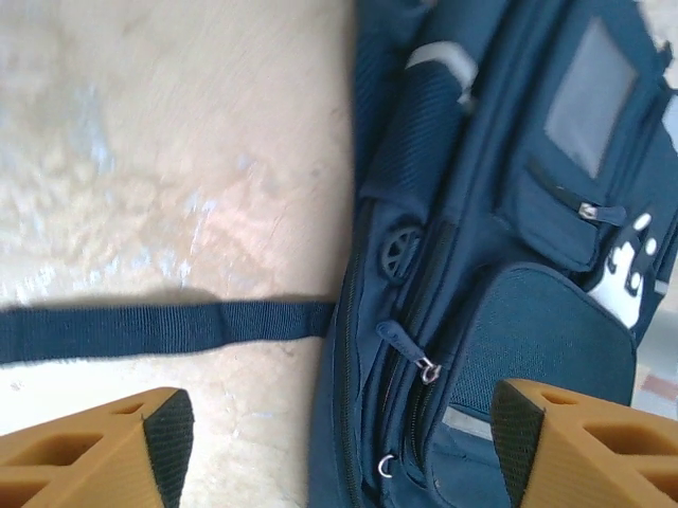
> Estimate how much forward motion is left before the fingertips come level with the bag at [516, 238].
[1] 0.153m [2] 0.227m [3] 0.103m
1
> Estimate how much forward motion is left before the fingertips come level with the zipper at [591, 212].
[1] 0.195m [2] 0.052m [3] 0.101m [4] 0.379m
1
> Where's the bag at [516, 238] relative to the claw, left or right?
[1] right [2] left
1
> How far left or right should I steer the arm to line up with the zipper at [591, 212]?
[1] left by 0.173m [2] right by 0.173m
2
